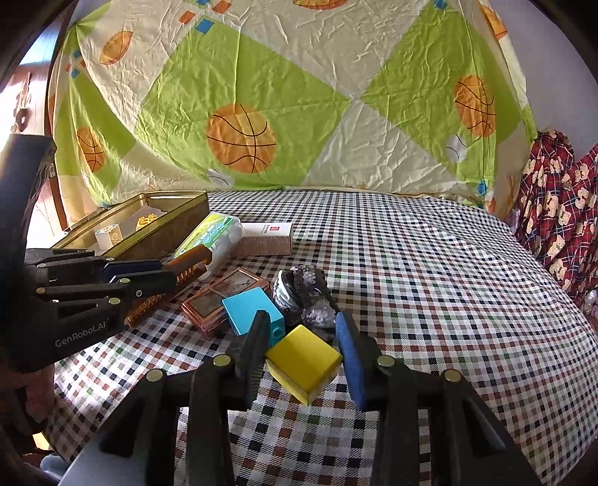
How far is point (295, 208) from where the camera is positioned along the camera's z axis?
1.346ft

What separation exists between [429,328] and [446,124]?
459mm

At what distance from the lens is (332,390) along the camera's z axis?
0.416 ft

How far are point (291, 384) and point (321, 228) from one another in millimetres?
259

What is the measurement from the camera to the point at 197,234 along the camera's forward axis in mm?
235

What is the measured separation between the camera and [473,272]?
0.230 m

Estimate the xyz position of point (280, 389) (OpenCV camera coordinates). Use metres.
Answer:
(-0.014, 0.083, 0.128)

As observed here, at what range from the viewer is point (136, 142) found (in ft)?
1.423

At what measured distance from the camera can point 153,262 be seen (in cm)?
15.9

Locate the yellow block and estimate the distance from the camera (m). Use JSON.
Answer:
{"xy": [304, 361], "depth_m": 0.094}

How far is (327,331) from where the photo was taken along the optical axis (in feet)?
0.510

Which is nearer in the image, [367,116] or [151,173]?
[367,116]

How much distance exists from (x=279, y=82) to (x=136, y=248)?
396 millimetres

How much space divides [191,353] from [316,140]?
429 millimetres

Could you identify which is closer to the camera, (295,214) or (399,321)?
(399,321)

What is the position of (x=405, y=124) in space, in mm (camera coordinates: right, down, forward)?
(216, -278, 385)

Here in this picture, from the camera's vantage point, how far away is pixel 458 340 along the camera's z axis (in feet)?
0.492

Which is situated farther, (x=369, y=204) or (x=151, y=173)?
(x=151, y=173)
